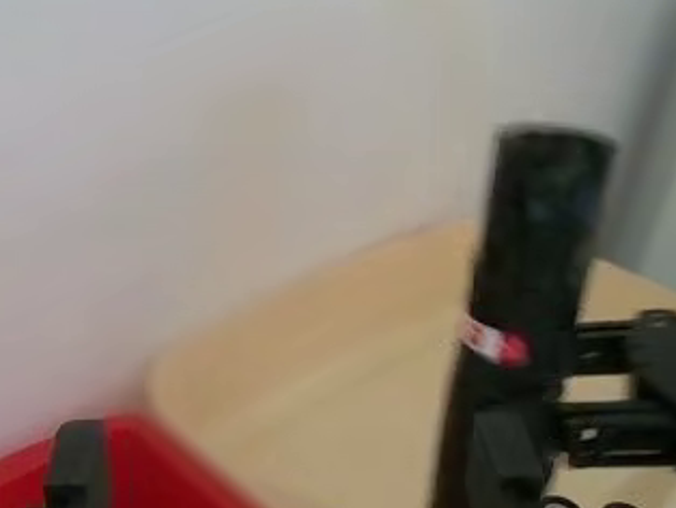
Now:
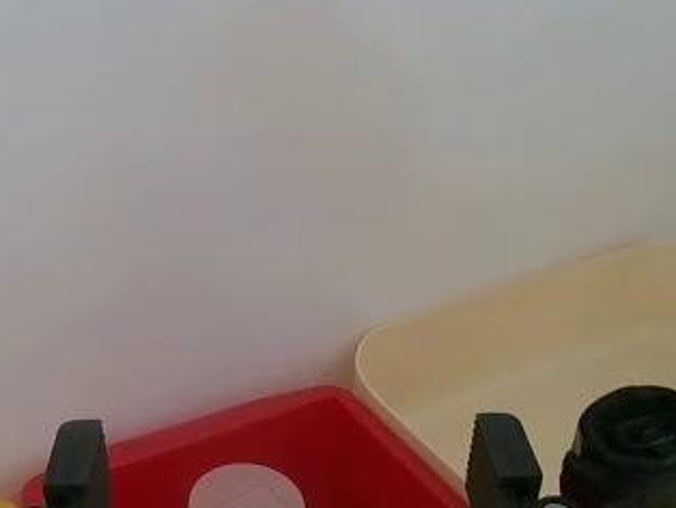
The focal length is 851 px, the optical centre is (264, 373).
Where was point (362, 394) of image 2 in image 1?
[158, 420]
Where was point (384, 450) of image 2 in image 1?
[179, 479]
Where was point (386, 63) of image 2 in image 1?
[133, 76]
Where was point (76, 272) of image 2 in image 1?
out of view
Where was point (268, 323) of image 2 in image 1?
[45, 358]
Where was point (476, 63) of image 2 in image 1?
[234, 69]
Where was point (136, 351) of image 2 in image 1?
out of view
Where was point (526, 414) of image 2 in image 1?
[338, 413]
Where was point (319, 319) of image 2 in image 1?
[104, 346]
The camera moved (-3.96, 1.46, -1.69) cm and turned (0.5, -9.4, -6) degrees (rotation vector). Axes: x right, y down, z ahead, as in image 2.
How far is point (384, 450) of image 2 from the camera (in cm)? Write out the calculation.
Same point in image 1: (179, 479)
Lens distortion: small
Without the rotation = (179, 479) rotated by (-0.5, 9.4, 6) degrees = (308, 484)
Disparity in x = 308 - 384 = -76 px
Pixels from centre = 308 - 264 = 44 px
Depth = (focal length × move right - pixels from centre × move ahead) / disparity = (851 × (-3.96) - 44 × (-1.69)) / (-76) = (-3369.96 - (-74.36)) / (-76) = -3295.6 / (-76) = 43.4 cm
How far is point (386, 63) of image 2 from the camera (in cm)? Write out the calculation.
Same point in image 1: (133, 76)
Lens distortion: small
Without the rotation = (133, 76) rotated by (-0.5, 9.4, 6) degrees = (304, 82)
Disparity in x = 304 - 386 = -82 px
Pixels from centre = 304 - 264 = 40 px
Depth = (focal length × move right - pixels from centre × move ahead) / disparity = (851 × (-3.96) - 40 × (-1.69)) / (-82) = (-3369.96 - (-67.6)) / (-82) = -3302.36 / (-82) = 40.3 cm
